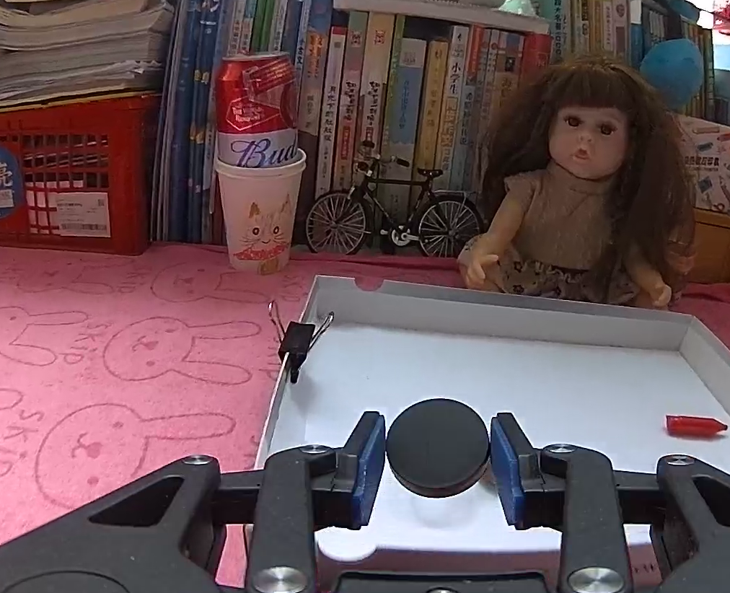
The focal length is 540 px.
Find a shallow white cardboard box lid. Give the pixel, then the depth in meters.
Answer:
[726,361], 0.325 meters

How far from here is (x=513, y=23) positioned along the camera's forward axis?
451mm

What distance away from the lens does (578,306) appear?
38.0 cm

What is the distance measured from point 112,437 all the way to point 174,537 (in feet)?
0.726

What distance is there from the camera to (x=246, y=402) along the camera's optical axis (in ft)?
0.988

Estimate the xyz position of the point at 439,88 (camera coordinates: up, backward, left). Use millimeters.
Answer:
(205, -499, -69)

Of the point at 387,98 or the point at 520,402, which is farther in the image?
the point at 387,98

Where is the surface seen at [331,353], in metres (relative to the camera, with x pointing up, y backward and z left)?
(-0.037, -0.351, 0.022)

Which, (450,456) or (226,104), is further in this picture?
(226,104)

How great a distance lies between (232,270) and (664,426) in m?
0.364

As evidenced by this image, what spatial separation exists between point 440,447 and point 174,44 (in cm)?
43.5

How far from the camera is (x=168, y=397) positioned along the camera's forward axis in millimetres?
297

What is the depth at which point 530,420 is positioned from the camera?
302mm

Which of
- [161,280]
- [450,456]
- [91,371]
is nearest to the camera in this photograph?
[450,456]

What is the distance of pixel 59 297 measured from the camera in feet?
1.271

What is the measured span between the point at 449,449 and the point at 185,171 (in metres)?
0.415

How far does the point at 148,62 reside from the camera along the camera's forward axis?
1.348 feet

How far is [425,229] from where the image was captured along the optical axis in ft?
1.692
